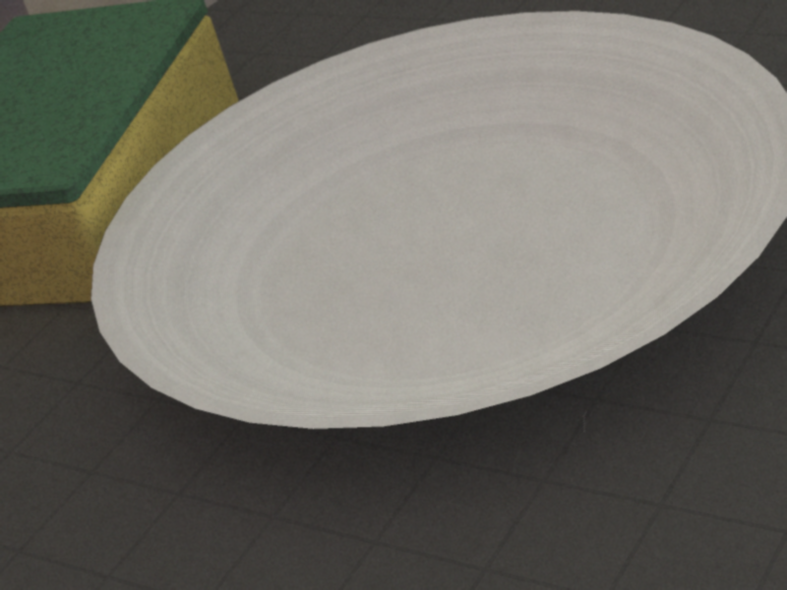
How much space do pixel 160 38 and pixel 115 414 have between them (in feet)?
0.440

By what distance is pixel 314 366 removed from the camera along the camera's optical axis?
412 millimetres

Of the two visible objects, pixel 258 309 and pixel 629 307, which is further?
pixel 258 309

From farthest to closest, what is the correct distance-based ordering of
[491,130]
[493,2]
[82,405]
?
[493,2] > [491,130] > [82,405]

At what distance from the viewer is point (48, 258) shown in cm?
46.0

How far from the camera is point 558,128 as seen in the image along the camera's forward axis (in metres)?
0.471

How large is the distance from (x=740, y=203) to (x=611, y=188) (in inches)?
1.94

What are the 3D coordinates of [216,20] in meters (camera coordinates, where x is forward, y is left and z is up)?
(0.603, 0.064, 0.099)

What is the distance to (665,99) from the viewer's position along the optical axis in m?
0.454

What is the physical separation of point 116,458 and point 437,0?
0.231 metres

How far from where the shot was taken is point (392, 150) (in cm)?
48.4

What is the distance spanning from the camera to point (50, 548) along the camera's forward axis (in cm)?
38.7

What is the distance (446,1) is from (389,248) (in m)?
0.152

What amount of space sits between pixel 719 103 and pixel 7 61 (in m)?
0.221

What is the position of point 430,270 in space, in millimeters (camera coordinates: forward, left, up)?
(433, -10, 6)

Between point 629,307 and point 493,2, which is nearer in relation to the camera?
point 629,307

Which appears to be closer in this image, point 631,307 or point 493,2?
point 631,307

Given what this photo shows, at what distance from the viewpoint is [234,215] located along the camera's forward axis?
0.467 metres

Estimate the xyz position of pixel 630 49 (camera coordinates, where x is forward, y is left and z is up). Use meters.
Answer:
(0.470, -0.066, 0.069)

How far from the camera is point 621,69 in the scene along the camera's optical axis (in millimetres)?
469

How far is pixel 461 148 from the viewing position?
47.9cm

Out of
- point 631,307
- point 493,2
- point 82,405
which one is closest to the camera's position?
point 631,307

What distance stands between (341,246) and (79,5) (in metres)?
0.172
